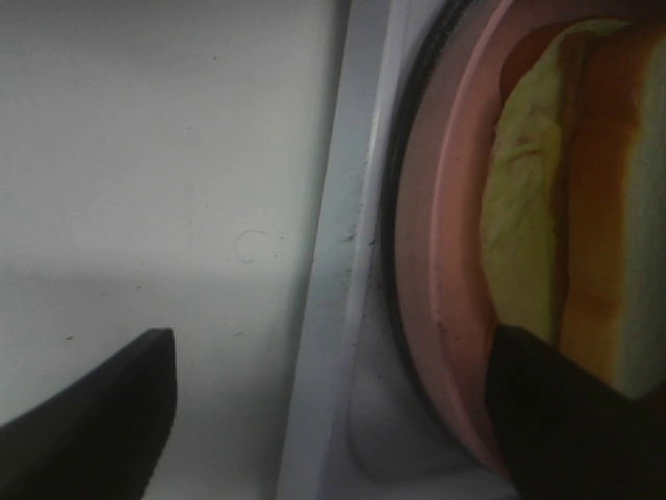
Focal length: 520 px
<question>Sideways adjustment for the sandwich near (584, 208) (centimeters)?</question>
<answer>Right 9.0 centimeters</answer>
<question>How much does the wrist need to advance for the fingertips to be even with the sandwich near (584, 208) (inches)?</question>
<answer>2.8 inches</answer>
